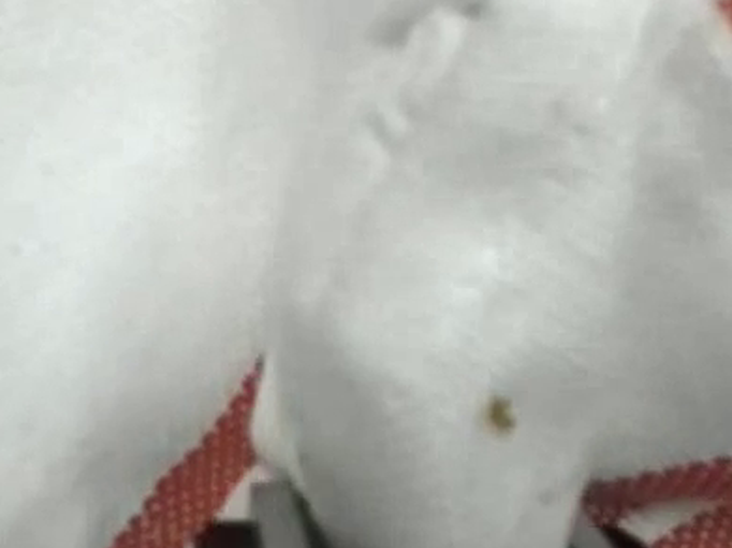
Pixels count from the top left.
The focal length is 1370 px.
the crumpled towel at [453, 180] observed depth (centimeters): 14.1
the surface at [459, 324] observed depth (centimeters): 14.0
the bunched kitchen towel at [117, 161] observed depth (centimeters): 15.5
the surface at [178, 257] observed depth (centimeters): 15.7
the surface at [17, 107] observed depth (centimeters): 15.3
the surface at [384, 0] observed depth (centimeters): 14.8
